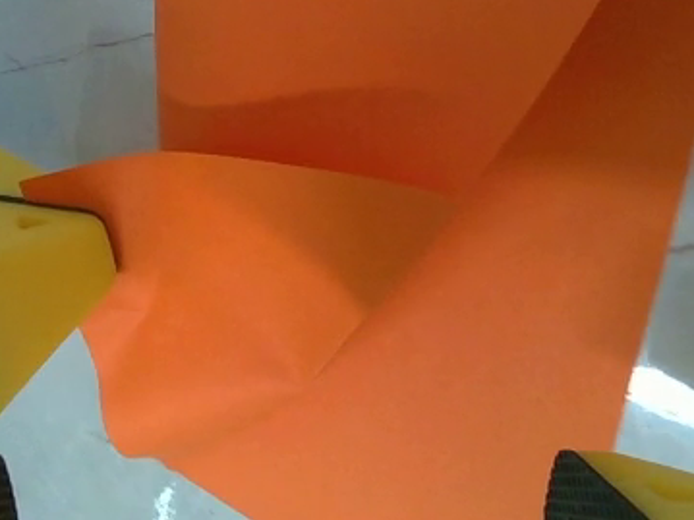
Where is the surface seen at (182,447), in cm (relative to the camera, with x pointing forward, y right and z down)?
(17.5, -3.8, 4.3)

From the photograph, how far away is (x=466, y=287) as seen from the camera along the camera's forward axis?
0.124 meters

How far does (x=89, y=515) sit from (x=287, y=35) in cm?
15.9

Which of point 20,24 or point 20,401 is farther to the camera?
point 20,401

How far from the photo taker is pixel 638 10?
0.097m

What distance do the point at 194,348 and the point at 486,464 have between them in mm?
57

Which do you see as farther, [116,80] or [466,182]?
[116,80]

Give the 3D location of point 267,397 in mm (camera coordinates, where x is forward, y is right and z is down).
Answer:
(144, -15, 26)

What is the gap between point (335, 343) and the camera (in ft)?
0.435

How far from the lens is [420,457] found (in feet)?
0.464

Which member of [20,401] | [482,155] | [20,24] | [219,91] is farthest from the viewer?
[20,401]

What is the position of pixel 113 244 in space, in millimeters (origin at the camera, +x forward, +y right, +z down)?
(142, -45, -3)

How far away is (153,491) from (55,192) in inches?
3.65

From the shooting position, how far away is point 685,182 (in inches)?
3.99

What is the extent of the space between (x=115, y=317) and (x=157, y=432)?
27 millimetres

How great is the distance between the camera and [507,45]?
0.107 metres

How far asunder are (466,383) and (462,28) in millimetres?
58

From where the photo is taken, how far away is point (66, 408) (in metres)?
0.208

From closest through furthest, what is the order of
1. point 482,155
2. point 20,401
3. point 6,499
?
point 6,499 → point 482,155 → point 20,401

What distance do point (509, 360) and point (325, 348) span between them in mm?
31

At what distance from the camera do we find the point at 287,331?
13.5 centimetres

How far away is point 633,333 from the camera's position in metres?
0.112

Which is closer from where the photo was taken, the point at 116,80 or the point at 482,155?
the point at 482,155
